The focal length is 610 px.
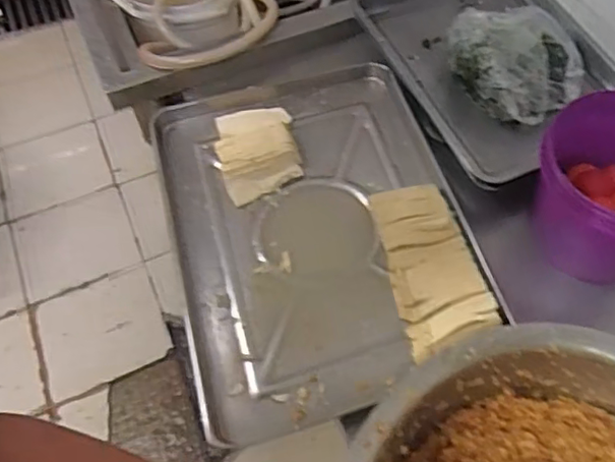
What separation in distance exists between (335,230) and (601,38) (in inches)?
23.68

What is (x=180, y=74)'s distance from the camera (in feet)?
3.431

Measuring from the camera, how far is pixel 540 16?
932 mm

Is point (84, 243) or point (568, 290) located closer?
point (568, 290)

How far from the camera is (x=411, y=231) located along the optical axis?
2.862 ft

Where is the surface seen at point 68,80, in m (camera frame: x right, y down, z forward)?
(-0.710, -0.470, 2.021)

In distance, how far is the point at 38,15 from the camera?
2113 mm

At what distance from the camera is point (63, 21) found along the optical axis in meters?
2.084

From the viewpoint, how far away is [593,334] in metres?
0.664

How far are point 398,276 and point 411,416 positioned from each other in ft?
0.764

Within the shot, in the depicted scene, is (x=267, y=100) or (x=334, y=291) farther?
(x=267, y=100)

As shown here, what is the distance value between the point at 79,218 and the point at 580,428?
147.6 centimetres

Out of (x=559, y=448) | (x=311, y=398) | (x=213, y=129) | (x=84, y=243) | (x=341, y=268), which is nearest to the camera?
(x=559, y=448)

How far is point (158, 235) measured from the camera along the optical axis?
1725 mm

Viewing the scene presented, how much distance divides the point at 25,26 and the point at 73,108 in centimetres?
36.2

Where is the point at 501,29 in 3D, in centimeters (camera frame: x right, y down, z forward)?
(32.2, -33.3, 94.4)

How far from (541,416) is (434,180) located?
1.299 ft

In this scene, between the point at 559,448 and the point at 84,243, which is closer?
the point at 559,448

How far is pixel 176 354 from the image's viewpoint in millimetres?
1599

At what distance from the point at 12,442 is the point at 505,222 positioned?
2.344 feet

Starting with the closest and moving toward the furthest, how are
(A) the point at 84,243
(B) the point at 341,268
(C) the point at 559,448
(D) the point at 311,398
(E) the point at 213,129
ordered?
(C) the point at 559,448, (D) the point at 311,398, (B) the point at 341,268, (E) the point at 213,129, (A) the point at 84,243

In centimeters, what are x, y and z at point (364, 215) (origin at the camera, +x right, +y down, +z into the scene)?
(9.3, -2.5, 92.5)

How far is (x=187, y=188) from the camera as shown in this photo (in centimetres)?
94.7
